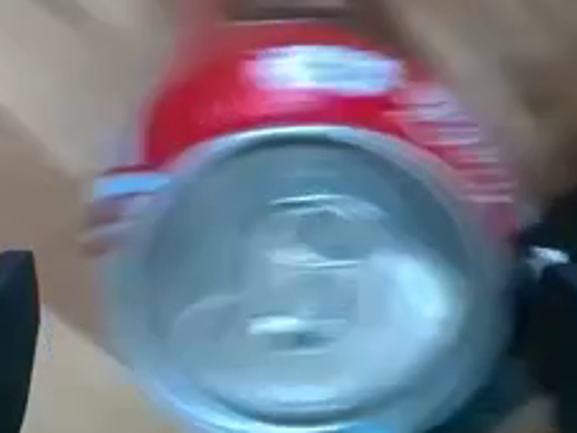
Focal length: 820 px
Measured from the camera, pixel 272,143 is 10.2 cm away.
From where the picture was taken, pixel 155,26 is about 21.8 cm away.
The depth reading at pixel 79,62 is 22.2 cm.
